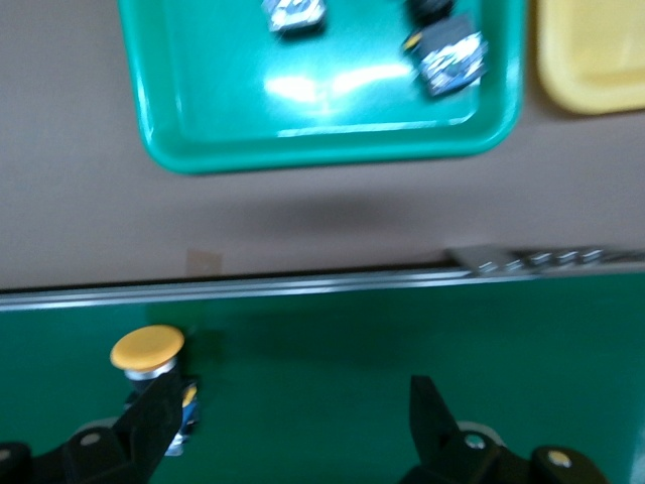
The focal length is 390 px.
Operator: Starting at the gripper's fingertips, how far do you go along each camera axis (x right, y up, z backward) to get to the yellow-capped button? Answer in cm as x, y, z.
Robot: -9.6, -0.3, -6.8
